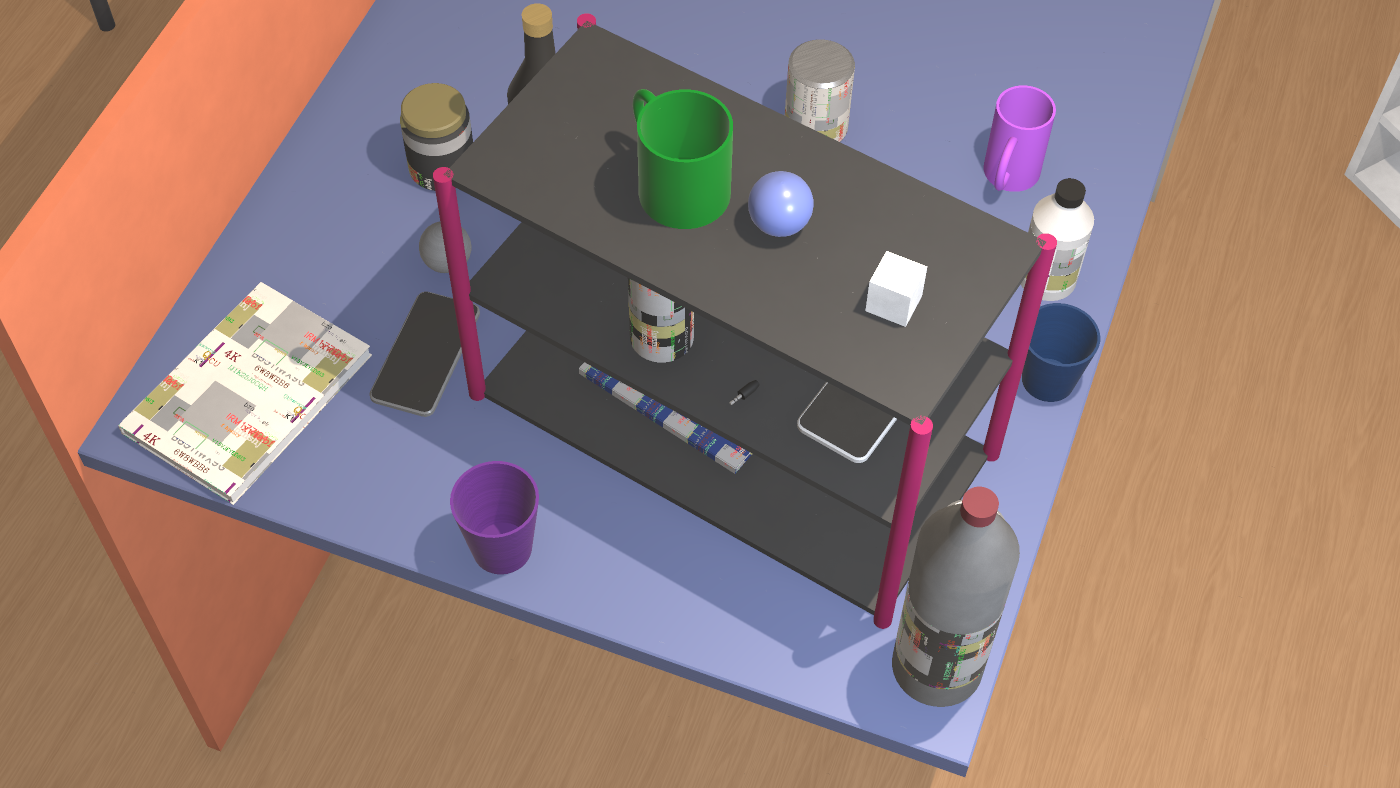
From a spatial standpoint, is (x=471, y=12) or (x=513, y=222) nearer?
(x=513, y=222)

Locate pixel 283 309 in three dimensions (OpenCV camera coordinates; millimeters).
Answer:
(-445, -90, 2031)

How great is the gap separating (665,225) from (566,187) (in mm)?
98

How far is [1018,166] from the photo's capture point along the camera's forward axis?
2.117 metres

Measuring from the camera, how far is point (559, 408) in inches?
77.77

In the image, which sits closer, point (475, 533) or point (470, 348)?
point (475, 533)

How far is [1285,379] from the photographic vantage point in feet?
9.629

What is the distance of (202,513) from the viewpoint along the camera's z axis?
7.509ft

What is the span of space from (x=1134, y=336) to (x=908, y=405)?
59.07 inches

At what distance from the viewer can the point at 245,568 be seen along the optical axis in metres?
2.467

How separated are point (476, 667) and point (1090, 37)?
118.4 cm

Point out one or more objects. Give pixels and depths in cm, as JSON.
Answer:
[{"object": "jar", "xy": [434, 130], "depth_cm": 205.8}, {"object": "mug", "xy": [683, 137], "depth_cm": 168.5}]

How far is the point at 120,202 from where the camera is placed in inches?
74.03

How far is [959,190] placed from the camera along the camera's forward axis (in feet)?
7.066

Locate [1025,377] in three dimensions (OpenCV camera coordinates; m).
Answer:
(0.340, -0.017, 1.987)

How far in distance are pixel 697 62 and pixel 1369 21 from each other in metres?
1.638

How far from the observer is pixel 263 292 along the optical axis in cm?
204.4

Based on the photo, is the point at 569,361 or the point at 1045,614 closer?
the point at 569,361
